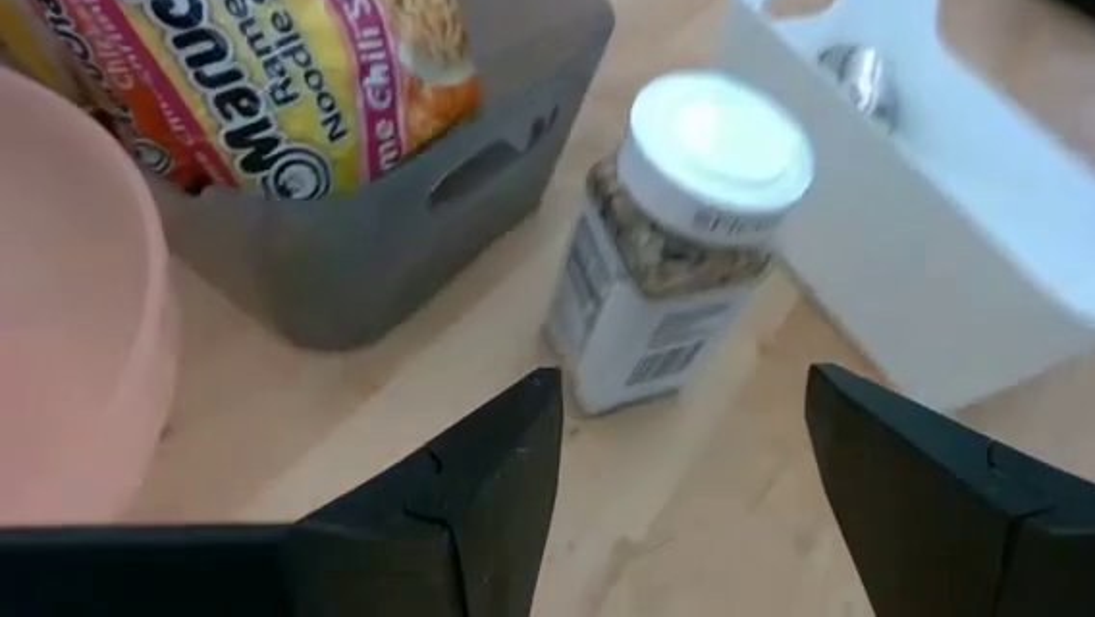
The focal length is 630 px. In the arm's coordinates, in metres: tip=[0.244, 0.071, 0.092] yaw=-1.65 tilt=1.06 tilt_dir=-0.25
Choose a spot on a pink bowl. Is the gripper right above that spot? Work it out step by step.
Pink bowl: pixel (56, 326)
Spot straight below the gripper: (557, 547)
Offset right in the picture ≈ -0.147 m
Offset up in the picture ≈ 0.043 m
Picture right, in the arm's axes = (cos(yaw), sin(yaw)) = (cos(-1.65), sin(-1.65)) = (-0.079, -0.997)
Picture up, in the arm's axes = (-sin(yaw), cos(yaw)) = (0.997, -0.079)
Move = offset right × picture right + offset up × picture up = -0.147 × (-0.079, -0.997) + 0.043 × (0.997, -0.079) = (0.054, 0.143) m
Goal = tip + move = (0.244, 0.071) + (0.054, 0.143) = (0.298, 0.214) m
Length of the move = √(0.054² + 0.143²) = 0.153 m
Lined up (within 0.02 m)? 0.153 ≥ 0.02, so no
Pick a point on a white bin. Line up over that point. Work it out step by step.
White bin: pixel (964, 253)
Spot straight below the gripper: (557, 547)
Offset right in the picture ≈ 0.115 m
Offset up in the picture ≈ 0.080 m
Picture right, in the arm's axes = (cos(yaw), sin(yaw)) = (cos(-1.65), sin(-1.65)) = (-0.079, -0.997)
Picture up, in the arm's axes = (-sin(yaw), cos(yaw)) = (0.997, -0.079)
Move = offset right × picture right + offset up × picture up = 0.115 × (-0.079, -0.997) + 0.080 × (0.997, -0.079) = (0.071, -0.121) m
Goal = tip + move = (0.244, 0.071) + (0.071, -0.121) = (0.315, -0.050) m
Length of the move = √(0.071² + (-0.121)²) = 0.140 m
Lined up already (within 0.02 m)? 0.140 ≥ 0.02, so no
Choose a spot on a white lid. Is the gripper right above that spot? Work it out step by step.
White lid: pixel (720, 132)
Spot straight below the gripper: (557, 547)
Offset right in the picture ≈ 0.011 m
Offset up in the picture ≈ 0.063 m
Picture right, in the arm's axes = (cos(yaw), sin(yaw)) = (cos(-1.65), sin(-1.65)) = (-0.079, -0.997)
Picture up, in the arm's axes = (-sin(yaw), cos(yaw)) = (0.997, -0.079)
Move = offset right × picture right + offset up × picture up = 0.011 × (-0.079, -0.997) + 0.063 × (0.997, -0.079) = (0.062, -0.016) m
Goal = tip + move = (0.244, 0.071) + (0.062, -0.016) = (0.306, 0.055) m
Length of the move = √(0.062² + (-0.016)²) = 0.064 m
Lined up (within 0.02 m)? 0.064 ≥ 0.02, so no
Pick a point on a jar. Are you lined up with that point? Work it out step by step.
Jar: pixel (664, 253)
Spot straight below the gripper: (557, 547)
Offset right in the picture ≈ 0.004 m
Offset up in the picture ≈ 0.044 m
Picture right, in the arm's axes = (cos(yaw), sin(yaw)) = (cos(-1.65), sin(-1.65)) = (-0.079, -0.997)
Picture up, in the arm's axes = (-sin(yaw), cos(yaw)) = (0.997, -0.079)
Move = offset right × picture right + offset up × picture up = 0.004 × (-0.079, -0.997) + 0.044 × (0.997, -0.079) = (0.044, -0.007) m
Goal = tip + move = (0.244, 0.071) + (0.044, -0.007) = (0.288, 0.064) m
Length of the move = √(0.044² + (-0.007)²) = 0.045 m
Lined up (within 0.02 m)? 0.045 ≥ 0.02, so no
